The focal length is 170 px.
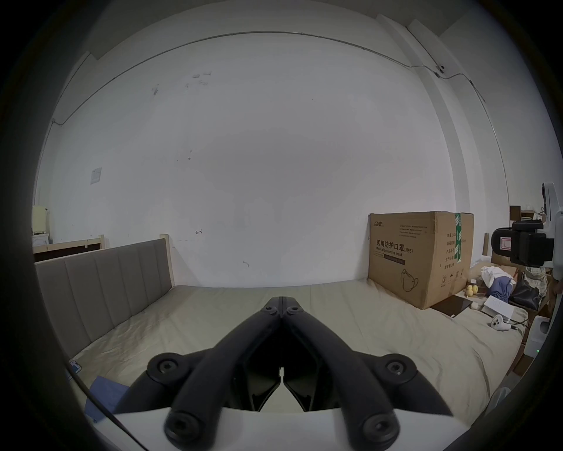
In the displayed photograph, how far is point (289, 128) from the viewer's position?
1.093m

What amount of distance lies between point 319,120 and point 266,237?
38.61 inches

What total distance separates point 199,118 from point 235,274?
1.236 metres

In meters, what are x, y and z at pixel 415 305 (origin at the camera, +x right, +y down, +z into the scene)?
(0.705, 0.422, 0.628)

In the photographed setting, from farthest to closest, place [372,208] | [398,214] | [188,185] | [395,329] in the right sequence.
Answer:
[372,208]
[188,185]
[398,214]
[395,329]

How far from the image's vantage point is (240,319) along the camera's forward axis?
68.1 cm

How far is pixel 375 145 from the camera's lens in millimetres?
1147

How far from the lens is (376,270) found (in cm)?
105.0

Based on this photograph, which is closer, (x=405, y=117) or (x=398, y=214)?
(x=398, y=214)

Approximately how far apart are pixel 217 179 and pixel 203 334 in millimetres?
937

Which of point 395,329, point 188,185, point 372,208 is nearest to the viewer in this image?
point 395,329

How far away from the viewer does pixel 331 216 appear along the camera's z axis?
3.736 ft

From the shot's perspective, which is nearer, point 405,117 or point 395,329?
point 395,329

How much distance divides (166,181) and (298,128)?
3.493 feet

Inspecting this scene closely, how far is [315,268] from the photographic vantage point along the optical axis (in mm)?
1142

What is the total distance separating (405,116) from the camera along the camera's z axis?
1.168m

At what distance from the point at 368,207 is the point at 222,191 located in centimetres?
107.3

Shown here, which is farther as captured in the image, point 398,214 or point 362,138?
point 362,138

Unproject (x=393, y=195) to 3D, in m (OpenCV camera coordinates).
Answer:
(0.929, -0.259, 1.175)

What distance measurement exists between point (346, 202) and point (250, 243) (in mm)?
744

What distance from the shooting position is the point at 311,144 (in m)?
1.110

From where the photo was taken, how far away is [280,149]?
109.4cm

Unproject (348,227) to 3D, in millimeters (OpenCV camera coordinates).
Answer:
(485, 7, 1153)
